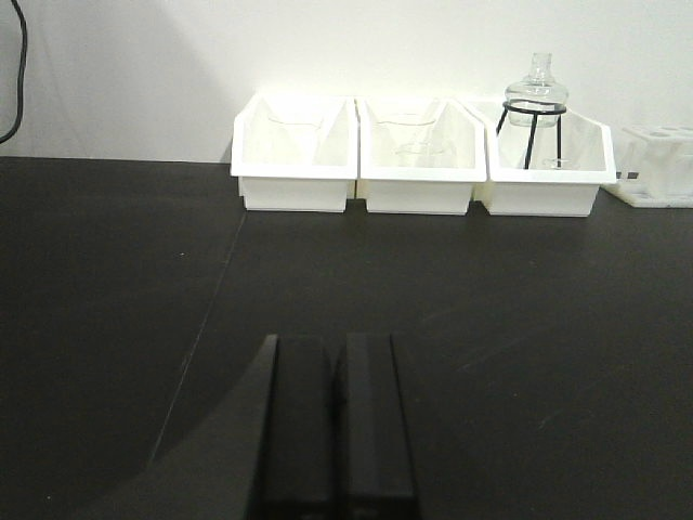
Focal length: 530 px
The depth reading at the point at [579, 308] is four hundred eighty-eight millimetres.
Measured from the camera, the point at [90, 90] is eight hundred twenty-six millimetres away.
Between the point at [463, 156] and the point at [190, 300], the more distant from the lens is the point at [463, 156].
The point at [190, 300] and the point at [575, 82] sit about six hundred seventy-four millimetres from each other.
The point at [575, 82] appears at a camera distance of eight hundred twenty-six millimetres.
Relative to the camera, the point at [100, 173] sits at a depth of eight hundred millimetres.
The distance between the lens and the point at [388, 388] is ninety-four millimetres.
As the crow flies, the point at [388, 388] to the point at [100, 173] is seven hundred ninety-nine millimetres.
